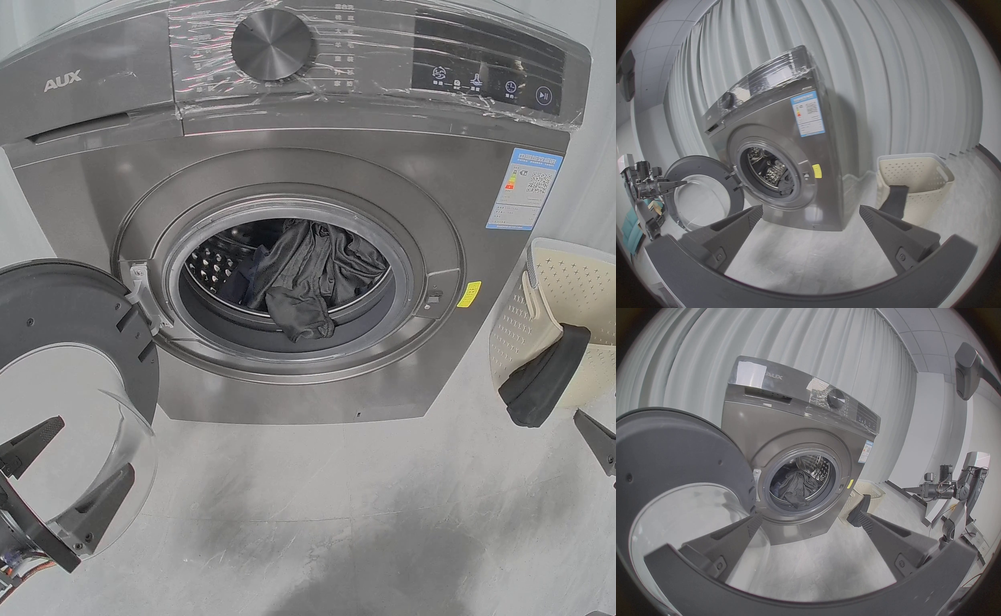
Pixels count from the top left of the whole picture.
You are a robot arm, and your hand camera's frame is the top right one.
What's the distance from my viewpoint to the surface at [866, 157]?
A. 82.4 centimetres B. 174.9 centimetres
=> A. 82.4 centimetres
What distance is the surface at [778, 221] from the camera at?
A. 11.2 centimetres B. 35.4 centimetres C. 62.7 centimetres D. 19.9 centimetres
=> C. 62.7 centimetres
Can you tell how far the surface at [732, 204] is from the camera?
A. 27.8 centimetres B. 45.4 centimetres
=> B. 45.4 centimetres
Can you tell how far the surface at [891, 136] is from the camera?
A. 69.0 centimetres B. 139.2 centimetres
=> A. 69.0 centimetres
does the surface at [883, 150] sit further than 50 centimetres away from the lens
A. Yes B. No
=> A. Yes
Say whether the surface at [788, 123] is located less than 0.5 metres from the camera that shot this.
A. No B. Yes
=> B. Yes
